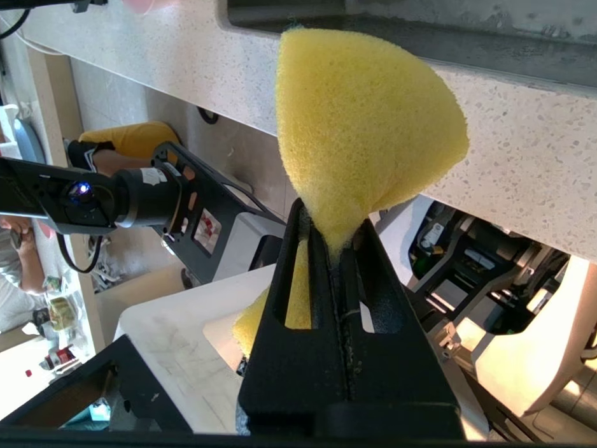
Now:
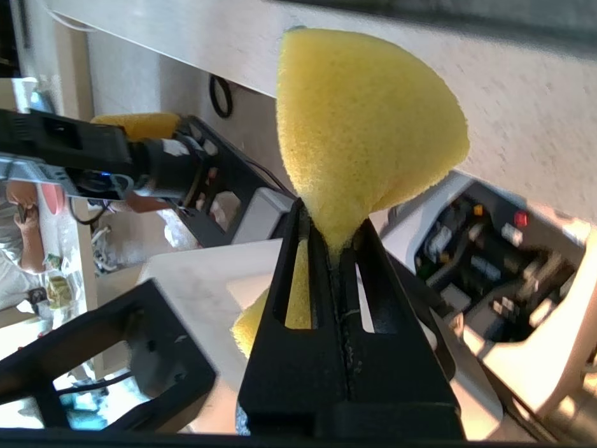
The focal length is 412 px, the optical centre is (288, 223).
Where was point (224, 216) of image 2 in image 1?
[209, 239]
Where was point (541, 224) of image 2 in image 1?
hidden
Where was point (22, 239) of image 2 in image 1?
[20, 262]
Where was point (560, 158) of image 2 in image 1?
[521, 183]
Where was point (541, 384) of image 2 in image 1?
[543, 370]
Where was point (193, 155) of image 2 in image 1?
[171, 181]
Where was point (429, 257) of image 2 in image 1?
[425, 252]
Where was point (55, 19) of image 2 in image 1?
[27, 45]
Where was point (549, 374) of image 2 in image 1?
[550, 359]
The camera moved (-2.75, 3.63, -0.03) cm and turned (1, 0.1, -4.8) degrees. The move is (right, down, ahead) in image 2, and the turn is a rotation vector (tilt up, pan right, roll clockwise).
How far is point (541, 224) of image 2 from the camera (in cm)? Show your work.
In image 1: hidden, so can't triangulate
Depth by eye ≈ 87.9 cm
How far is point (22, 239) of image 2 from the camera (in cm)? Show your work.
In image 1: (20, 262)
Lens distortion: small
Without the rotation = (20, 262) rotated by (-1, -0.1, 4.8) degrees = (16, 247)
Shift in y = 247 - 239 = 8 px, too small to triangulate
Depth by eye ≈ 181.2 cm
